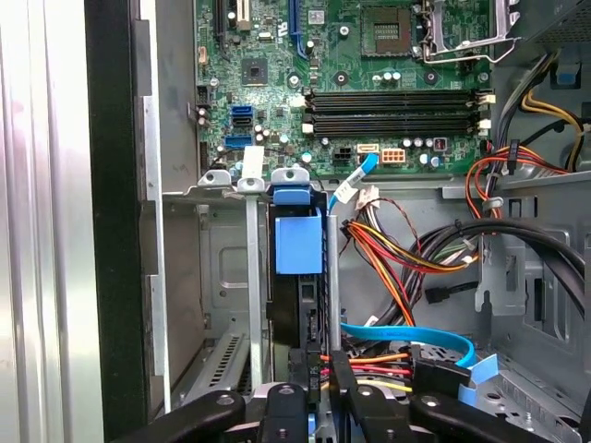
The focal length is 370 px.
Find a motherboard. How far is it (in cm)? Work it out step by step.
Location: (327, 83)
Edges: (197, 89), (487, 89)
Span in pixels = 487 − 197 = 290 px
True span ≈ 23.8 cm
Depth = focal length × true span ÷ span in pixels = 370 × 23.8 ÷ 290 = 30.4 cm
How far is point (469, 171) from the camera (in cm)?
29.2
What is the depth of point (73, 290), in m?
0.327
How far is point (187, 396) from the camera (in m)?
0.203
